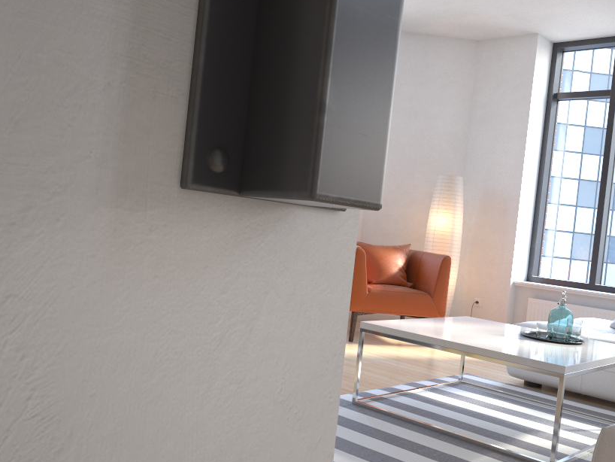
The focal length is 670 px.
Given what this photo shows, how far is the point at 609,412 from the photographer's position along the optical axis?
12.6 ft

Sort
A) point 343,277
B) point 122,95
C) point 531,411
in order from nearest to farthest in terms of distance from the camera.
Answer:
point 122,95
point 343,277
point 531,411

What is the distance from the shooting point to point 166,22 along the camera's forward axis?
1.01 feet

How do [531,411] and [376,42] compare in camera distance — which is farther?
[531,411]

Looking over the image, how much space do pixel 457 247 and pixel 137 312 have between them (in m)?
6.25

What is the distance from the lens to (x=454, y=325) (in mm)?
3703

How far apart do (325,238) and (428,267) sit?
553 centimetres

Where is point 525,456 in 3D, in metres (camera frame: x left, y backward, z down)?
(-0.93, -2.80, 0.96)

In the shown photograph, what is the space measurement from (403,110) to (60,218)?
6764 mm

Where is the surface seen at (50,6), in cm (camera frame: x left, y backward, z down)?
(10, -27, -9)

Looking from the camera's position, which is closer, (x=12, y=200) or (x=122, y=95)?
(x=12, y=200)

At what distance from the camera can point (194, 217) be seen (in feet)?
1.07

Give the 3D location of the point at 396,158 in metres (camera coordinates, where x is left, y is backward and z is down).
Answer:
(-0.92, -6.84, -0.74)

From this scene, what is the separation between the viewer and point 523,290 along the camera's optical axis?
6477 mm

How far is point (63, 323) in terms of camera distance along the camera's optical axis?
0.28m

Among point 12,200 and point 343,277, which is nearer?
point 12,200

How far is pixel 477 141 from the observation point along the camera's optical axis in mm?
6783

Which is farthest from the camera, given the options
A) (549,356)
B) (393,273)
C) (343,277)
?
(393,273)

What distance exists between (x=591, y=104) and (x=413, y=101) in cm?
173

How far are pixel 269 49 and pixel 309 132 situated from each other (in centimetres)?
5

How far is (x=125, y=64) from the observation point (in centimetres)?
29

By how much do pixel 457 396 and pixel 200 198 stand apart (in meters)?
3.80

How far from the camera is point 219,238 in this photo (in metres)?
0.34
